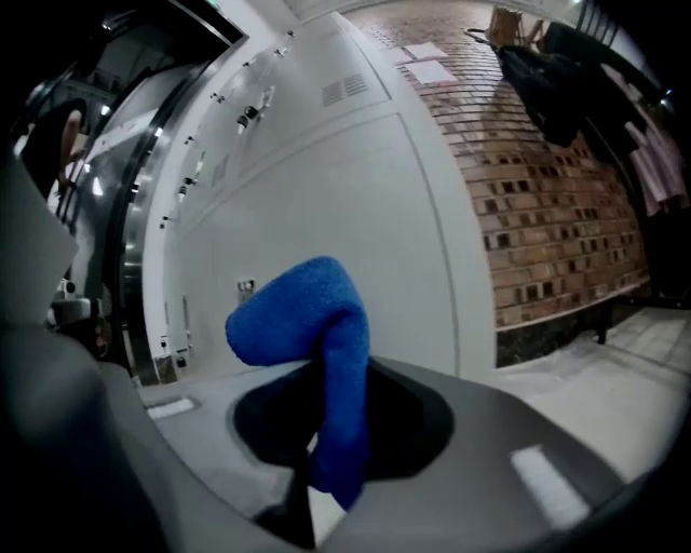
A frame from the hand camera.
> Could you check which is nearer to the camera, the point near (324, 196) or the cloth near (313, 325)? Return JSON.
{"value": "cloth"}
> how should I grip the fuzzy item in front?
gently pinch a fold, it looks soft
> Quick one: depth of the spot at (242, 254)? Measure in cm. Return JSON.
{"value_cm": 20.3}
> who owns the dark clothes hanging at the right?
can't tell from the photo
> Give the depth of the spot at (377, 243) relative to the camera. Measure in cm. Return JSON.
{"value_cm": 13.4}
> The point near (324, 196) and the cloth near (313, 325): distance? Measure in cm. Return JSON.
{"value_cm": 12.8}
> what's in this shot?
A fisheye view of a blue fuzzy item at the gripper, with pale panels, a brick wall and hanging dark clothes behind it.
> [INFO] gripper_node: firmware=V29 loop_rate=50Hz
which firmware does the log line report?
V29
